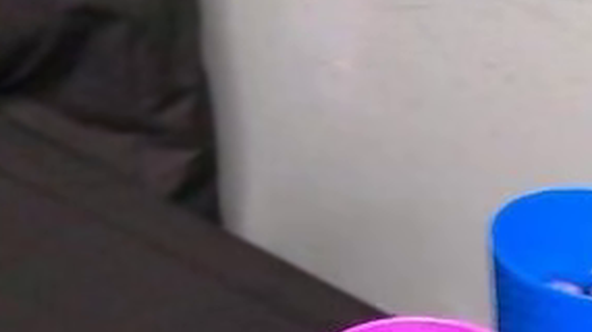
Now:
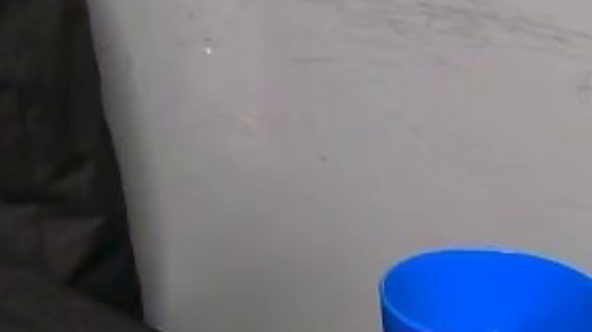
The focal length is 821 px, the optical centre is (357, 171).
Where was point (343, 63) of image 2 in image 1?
[441, 11]
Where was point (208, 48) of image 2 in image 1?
out of view
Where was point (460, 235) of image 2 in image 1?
[545, 185]
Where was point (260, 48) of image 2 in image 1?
out of view
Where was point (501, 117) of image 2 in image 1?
out of view
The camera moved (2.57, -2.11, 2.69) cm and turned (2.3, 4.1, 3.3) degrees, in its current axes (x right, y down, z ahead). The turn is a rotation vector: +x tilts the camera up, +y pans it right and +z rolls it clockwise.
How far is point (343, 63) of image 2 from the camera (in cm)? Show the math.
Same point in image 1: (441, 11)
Lens distortion: small
With the camera's turn undone = (441, 11) rotated by (-2.3, -4.1, -3.3) degrees = (373, 43)
Shift in x = 373 − 343 = 30 px
Pixels from centre = 373 − 357 = 16 px
Depth = (focal length × move right − pixels from centre × move ahead) ÷ shift = (821 × 2.57 − 16 × 2.69) ÷ 30 = (2109.97 − 43.04) ÷ 30 = 2066.93 ÷ 30 = 68.9 cm
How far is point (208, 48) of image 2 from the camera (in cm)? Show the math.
Same point in image 1: out of view, so can't triangulate
Depth ≈ 80.0 cm
